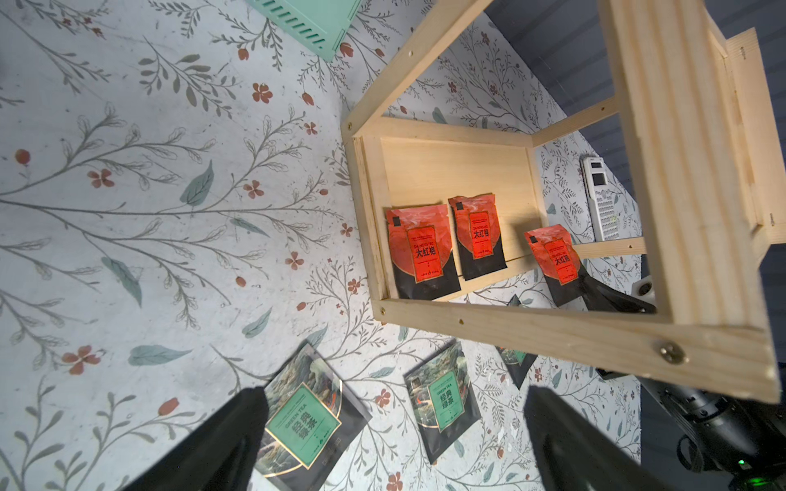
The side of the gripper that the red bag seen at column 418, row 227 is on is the right.
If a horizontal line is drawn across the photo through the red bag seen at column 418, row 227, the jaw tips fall below it.
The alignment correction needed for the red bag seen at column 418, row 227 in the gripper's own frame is 3 cm right and 2 cm down.
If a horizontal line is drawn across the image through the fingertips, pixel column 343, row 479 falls below it.
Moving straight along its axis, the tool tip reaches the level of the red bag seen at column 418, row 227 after 19 cm.
